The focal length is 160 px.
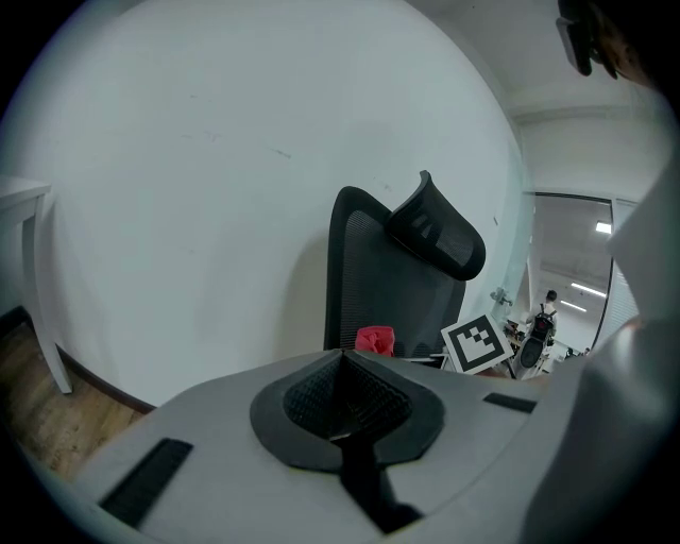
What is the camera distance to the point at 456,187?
1.660 ft

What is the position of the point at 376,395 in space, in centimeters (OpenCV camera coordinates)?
(1.8, 6.5, 7.1)

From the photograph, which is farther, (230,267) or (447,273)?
(447,273)

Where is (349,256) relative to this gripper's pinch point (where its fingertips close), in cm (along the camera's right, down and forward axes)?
(0.5, -8.1, 17.5)

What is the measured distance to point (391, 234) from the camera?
290 millimetres

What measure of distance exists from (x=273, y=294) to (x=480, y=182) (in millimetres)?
992

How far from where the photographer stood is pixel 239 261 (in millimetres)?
299

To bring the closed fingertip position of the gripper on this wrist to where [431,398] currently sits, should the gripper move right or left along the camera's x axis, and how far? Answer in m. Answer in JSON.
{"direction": "right", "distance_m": 0.029}

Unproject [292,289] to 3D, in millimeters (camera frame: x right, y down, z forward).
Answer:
(-111, 40, 352)

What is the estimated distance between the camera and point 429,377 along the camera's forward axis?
66 millimetres

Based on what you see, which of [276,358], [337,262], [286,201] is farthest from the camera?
[276,358]

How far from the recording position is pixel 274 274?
33.2cm

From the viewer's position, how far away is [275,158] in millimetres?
283

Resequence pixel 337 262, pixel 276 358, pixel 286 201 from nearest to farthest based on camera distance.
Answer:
pixel 337 262 < pixel 286 201 < pixel 276 358

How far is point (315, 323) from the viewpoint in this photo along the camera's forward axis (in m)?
0.39

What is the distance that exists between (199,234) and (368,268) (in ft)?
1.14

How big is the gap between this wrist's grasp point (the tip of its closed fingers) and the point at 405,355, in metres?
0.31

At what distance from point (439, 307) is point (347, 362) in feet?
1.39

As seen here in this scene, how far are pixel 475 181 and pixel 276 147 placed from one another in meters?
0.82

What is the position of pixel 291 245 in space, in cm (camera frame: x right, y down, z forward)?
(-10.8, -5.6, 33.4)

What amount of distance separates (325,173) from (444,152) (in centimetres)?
49.0

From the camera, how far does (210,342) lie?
11.62 inches

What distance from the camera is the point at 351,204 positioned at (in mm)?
280

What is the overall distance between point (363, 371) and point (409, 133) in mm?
610

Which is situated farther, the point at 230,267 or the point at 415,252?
the point at 415,252

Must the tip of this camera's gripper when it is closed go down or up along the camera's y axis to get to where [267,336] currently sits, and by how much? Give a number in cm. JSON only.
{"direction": "down", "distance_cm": 10.2}

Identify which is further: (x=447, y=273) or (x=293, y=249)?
(x=447, y=273)
